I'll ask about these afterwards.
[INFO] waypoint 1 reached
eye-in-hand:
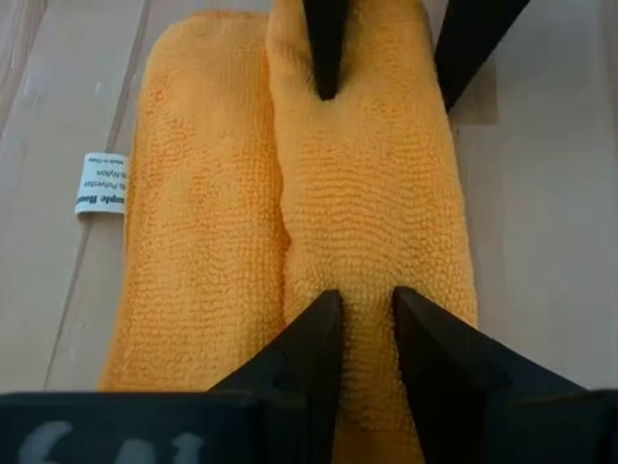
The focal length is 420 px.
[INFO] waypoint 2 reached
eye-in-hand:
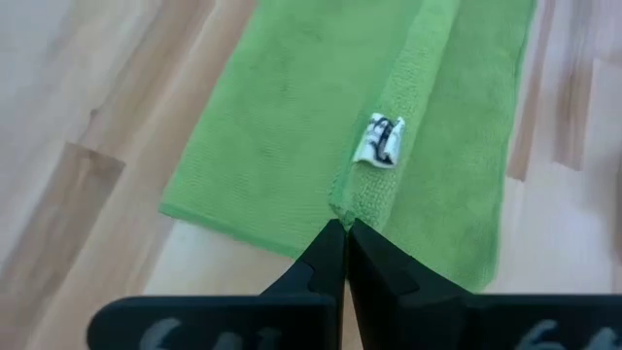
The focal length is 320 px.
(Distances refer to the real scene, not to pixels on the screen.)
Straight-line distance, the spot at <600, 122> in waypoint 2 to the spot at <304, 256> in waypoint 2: 32 cm.
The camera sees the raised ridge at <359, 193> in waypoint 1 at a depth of 11 cm.
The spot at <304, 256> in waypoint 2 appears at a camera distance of 8 cm.
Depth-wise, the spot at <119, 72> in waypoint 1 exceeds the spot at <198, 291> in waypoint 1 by 5 cm.
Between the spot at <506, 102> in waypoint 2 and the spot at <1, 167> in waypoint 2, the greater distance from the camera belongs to the spot at <506, 102> in waypoint 2.
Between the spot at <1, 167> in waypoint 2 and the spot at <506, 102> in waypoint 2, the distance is 35 cm.
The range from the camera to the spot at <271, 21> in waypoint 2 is 23 cm.
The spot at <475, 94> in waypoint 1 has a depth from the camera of 14 cm.
